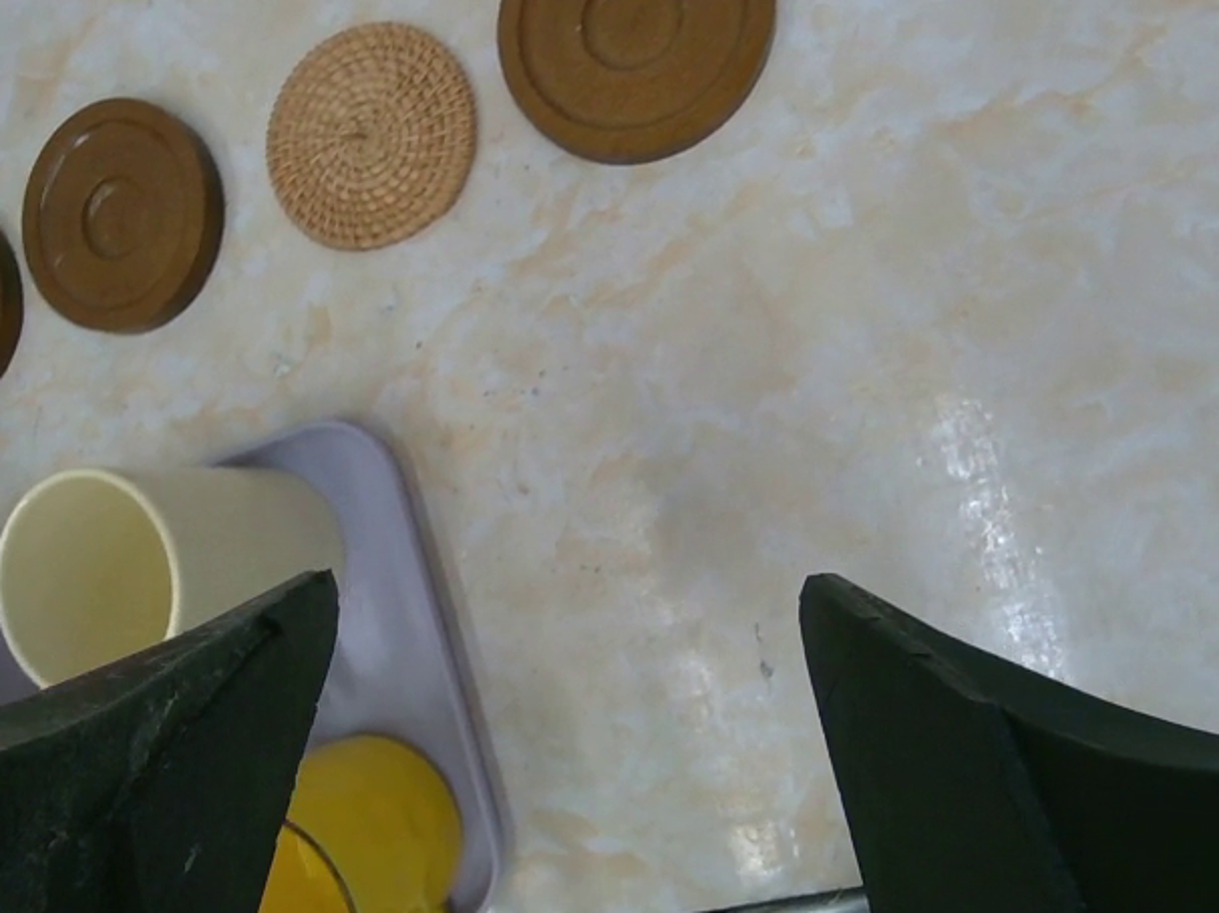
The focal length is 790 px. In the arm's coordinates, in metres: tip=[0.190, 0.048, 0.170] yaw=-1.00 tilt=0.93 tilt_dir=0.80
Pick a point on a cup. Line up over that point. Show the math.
Cup: at (115, 560)
Going straight down, the gripper lands at: (693, 539)
Error right in the image ≈ -0.218 m
Error up in the image ≈ -0.011 m
Image right, in the arm's axes = (cos(yaw), sin(yaw)) = (cos(-1.00), sin(-1.00)) = (0.540, -0.841)
Image up, in the arm's axes = (-sin(yaw), cos(yaw)) = (0.841, 0.540)
Move = error right * image right + error up * image up = -0.218 * (0.540, -0.841) + (-0.011) * (0.841, 0.540) = (-0.127, 0.177) m
New position = tip + move = (0.190, 0.048) + (-0.127, 0.177) = (0.063, 0.225) m
Distance to move = sqrt((-0.127)^2 + 0.177^2) = 0.218 m
Lined up before the move (within 0.02 m)? 0.218 >= 0.02, so no
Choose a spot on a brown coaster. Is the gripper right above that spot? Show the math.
Brown coaster: at (624, 75)
Going straight down, the gripper lands at: (693, 539)
Error right in the image ≈ -0.025 m
Error up in the image ≈ 0.179 m
Image right, in the arm's axes = (cos(yaw), sin(yaw)) = (cos(-1.00), sin(-1.00)) = (0.540, -0.841)
Image up, in the arm's axes = (-sin(yaw), cos(yaw)) = (0.841, 0.540)
Move = error right * image right + error up * image up = -0.025 * (0.540, -0.841) + 0.179 * (0.841, 0.540) = (0.137, 0.118) m
New position = tip + move = (0.190, 0.048) + (0.137, 0.118) = (0.327, 0.166) m
Distance to move = sqrt(0.137^2 + 0.118^2) = 0.181 m
Lined up (within 0.02 m)? 0.181 >= 0.02, so no
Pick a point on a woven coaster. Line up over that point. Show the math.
Woven coaster: at (371, 141)
Going straight down, the gripper lands at: (693, 539)
Error right in the image ≈ -0.137 m
Error up in the image ≈ 0.166 m
Image right, in the arm's axes = (cos(yaw), sin(yaw)) = (cos(-1.00), sin(-1.00)) = (0.540, -0.841)
Image up, in the arm's axes = (-sin(yaw), cos(yaw)) = (0.841, 0.540)
Move = error right * image right + error up * image up = -0.137 * (0.540, -0.841) + 0.166 * (0.841, 0.540) = (0.066, 0.205) m
New position = tip + move = (0.190, 0.048) + (0.066, 0.205) = (0.256, 0.253) m
Distance to move = sqrt(0.066^2 + 0.205^2) = 0.215 m
Lined up before the move (within 0.02 m)? 0.215 >= 0.02, so no
